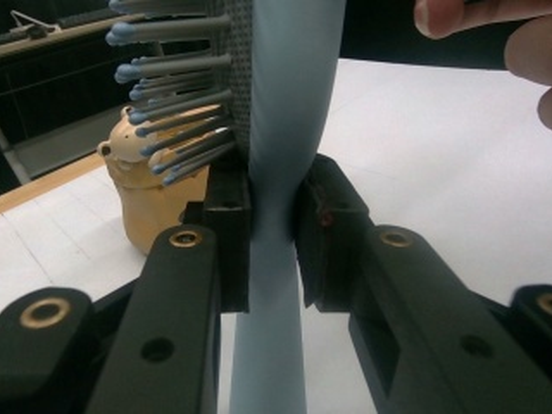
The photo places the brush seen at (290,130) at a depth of 8.6 cm.
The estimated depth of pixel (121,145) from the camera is 20.6 cm.
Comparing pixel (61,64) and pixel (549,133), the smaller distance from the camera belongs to pixel (549,133).
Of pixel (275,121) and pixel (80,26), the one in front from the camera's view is pixel (275,121).
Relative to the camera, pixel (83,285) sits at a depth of 25.0 cm.
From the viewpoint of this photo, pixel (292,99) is 8.2 cm away.
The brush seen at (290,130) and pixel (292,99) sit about 0.7 cm from each other.
